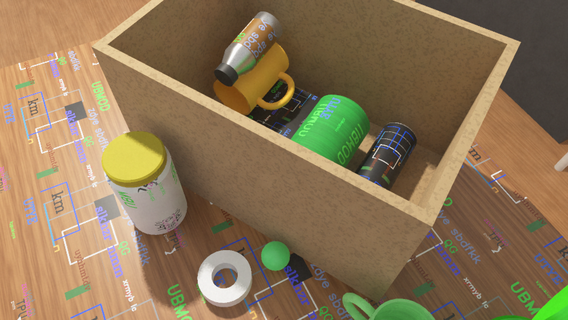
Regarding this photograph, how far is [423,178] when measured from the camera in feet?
2.060

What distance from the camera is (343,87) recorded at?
26.03 inches

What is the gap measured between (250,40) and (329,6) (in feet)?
0.368

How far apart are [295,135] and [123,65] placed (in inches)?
9.01

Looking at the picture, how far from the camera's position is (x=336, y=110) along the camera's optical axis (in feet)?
1.871

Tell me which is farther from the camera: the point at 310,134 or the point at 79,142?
the point at 79,142

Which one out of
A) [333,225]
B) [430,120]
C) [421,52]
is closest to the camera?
[333,225]

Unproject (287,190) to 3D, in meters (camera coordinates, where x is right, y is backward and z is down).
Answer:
(0.004, -0.445, 0.032)

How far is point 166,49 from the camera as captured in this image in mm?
545

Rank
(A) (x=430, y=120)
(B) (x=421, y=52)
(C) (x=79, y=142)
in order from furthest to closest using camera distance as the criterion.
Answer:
(C) (x=79, y=142)
(A) (x=430, y=120)
(B) (x=421, y=52)

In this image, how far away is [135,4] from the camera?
6.258ft

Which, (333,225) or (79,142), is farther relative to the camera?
(79,142)

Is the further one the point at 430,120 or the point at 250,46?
the point at 430,120

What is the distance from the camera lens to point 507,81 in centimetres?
162.3

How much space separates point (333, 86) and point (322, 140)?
156mm

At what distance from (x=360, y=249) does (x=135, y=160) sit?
260 mm

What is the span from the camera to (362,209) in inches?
15.27

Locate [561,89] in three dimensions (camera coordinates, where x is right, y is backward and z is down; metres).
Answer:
(0.919, -1.433, -0.234)

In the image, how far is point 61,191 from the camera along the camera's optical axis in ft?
1.996

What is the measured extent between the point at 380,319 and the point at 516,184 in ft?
3.711

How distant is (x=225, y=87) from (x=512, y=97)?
1371 mm

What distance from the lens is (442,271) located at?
55.5cm

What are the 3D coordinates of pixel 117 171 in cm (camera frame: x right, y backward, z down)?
(-18.0, -46.8, 1.2)
